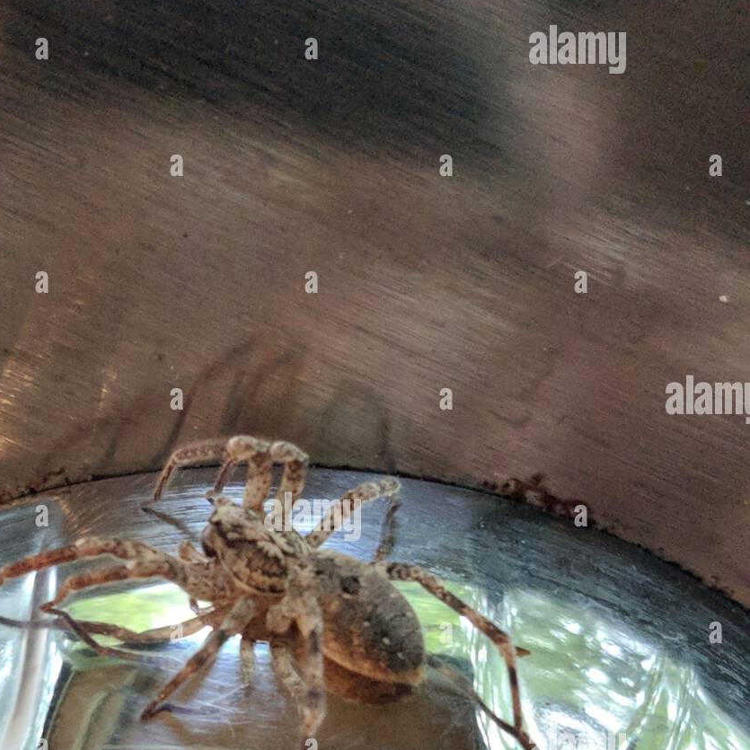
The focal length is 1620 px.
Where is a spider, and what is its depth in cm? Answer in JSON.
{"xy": [277, 596], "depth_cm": 11.1}
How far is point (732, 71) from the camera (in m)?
0.138
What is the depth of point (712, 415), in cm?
14.6
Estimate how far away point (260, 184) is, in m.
0.143
